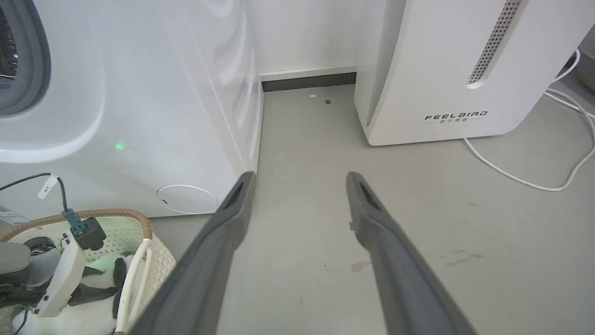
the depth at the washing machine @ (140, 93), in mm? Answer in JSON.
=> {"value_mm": 270}
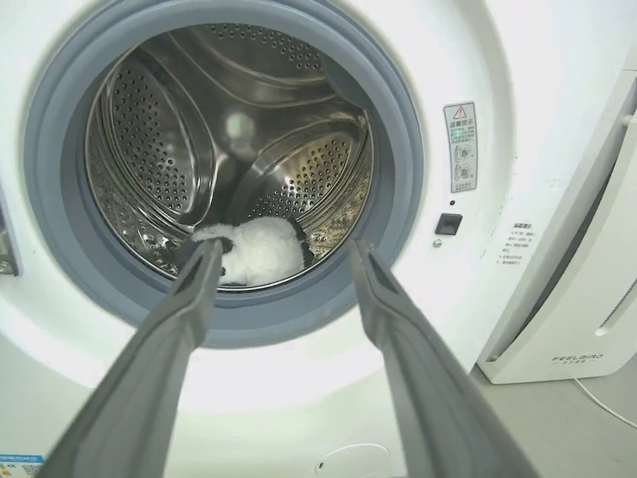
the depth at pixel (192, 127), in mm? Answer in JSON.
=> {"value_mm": 613}
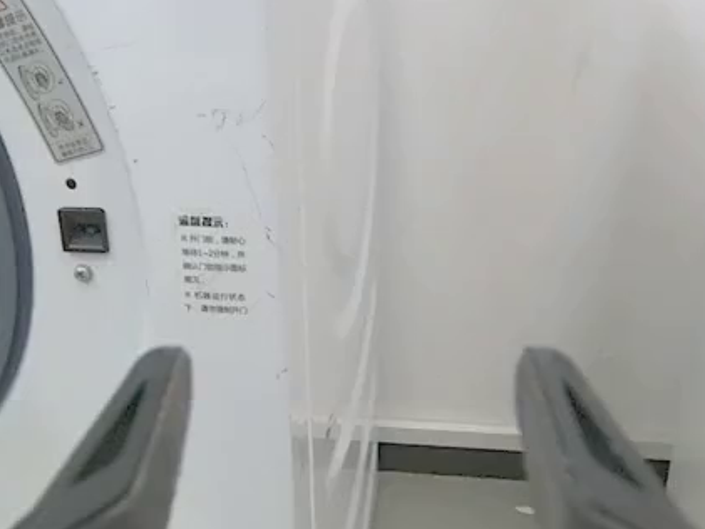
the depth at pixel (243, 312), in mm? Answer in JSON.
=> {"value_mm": 376}
